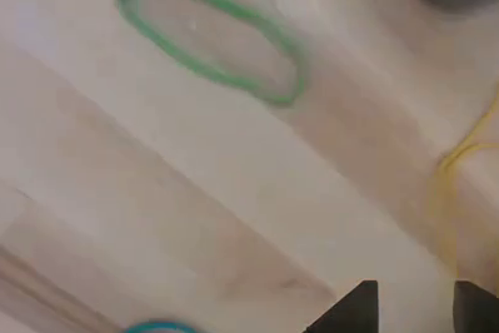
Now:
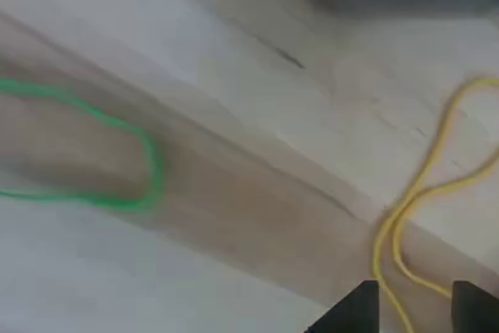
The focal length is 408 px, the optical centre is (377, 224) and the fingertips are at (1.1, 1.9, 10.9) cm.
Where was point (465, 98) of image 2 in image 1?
out of view
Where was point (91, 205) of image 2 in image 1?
[255, 100]
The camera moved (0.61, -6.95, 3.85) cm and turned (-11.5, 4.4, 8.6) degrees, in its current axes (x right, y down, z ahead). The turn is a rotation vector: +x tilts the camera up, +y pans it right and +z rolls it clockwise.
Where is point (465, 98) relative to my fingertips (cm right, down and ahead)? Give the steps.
Match in image 1: out of view, so can't triangulate
Depth ≈ 14.1 cm
Right of the camera = (x - centre x) * depth / focal length = (465 - 377) * 14.1 / 408 = 3.0 cm
Down from the camera = (y - centre y) * depth / focal length = (98 - 224) * 14.1 / 408 = -4.4 cm
From the fingertips = (right, down, depth) - fingertips = (3.0, -4.4, 14.1) - (1.1, 1.9, 10.9) = (1.9, -6.3, 3.2) cm
If I closed now, would that point be between the fingertips? no
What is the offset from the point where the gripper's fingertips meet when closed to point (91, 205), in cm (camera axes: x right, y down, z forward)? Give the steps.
Match in image 1: (255, 100)
Lens distortion: small
With the camera's turn undone = (255, 100) rotated by (11.5, -4.4, -8.6) degrees = (182, 24)
Shift in y = 24 - 205 = -181 px
Pixels from centre = 24 - 224 = -200 px
Depth = (focal length * move down - pixels from centre * move ahead) / shift = (408 * (-6.95) - (-200) * 3.85) / (-181) = (-2835.6 - (-770)) / (-181) = -2065.6 / (-181) = 11.4 cm
Right of the camera = (x - centre x) * depth / focal length = (91 - 377) * 11.4 / 408 = -8.0 cm
Down from the camera = (y - centre y) * depth / focal length = (205 - 224) * 11.4 / 408 = -0.5 cm
From the fingertips = (right, down, depth) - fingertips = (-8.0, -0.5, 11.4) - (1.1, 1.9, 10.9) = (-9.1, -2.4, 0.5) cm
If I closed now, would that point be between the fingertips? no
